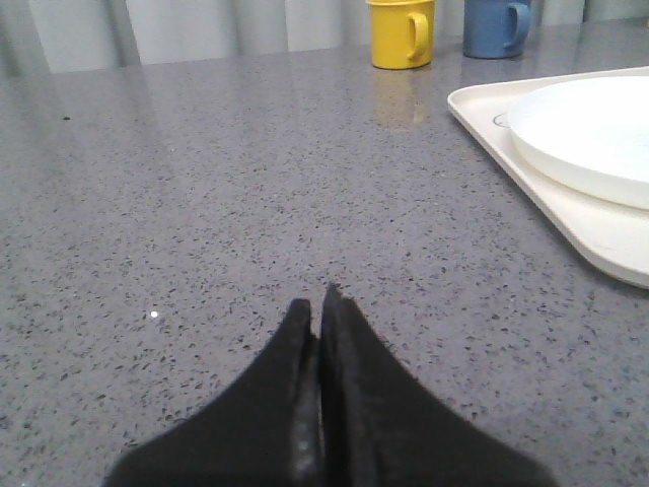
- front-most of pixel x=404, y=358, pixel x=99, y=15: Pixel x=404, y=358
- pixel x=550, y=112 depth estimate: 0.367m
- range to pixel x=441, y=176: 0.315m
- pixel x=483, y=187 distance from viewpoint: 0.297m
